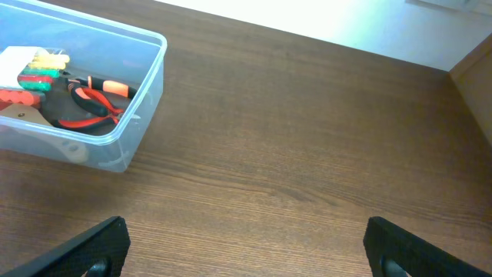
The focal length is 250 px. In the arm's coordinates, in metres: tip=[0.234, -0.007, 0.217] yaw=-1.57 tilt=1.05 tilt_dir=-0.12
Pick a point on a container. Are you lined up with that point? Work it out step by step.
Container: at (117, 51)
Spot straight below the gripper: below the picture
Offset right in the picture ≈ -0.159 m
Offset up in the picture ≈ 0.289 m
Picture right, in the arm's axes = (cos(yaw), sin(yaw)) = (cos(-1.57), sin(-1.57)) = (0.001, -1.000)
Picture up, in the arm's axes = (-sin(yaw), cos(yaw)) = (1.000, 0.001)
Move = offset right × picture right + offset up × picture up = -0.159 × (0.001, -1.000) + 0.289 × (1.000, 0.001) = (0.289, 0.159) m
Goal = tip + move = (0.234, -0.007) + (0.289, 0.159) = (0.523, 0.152) m
Distance to move = √(0.289² + 0.159²) = 0.330 m
Lined up (within 0.02 m)? 0.330 ≥ 0.02, so no
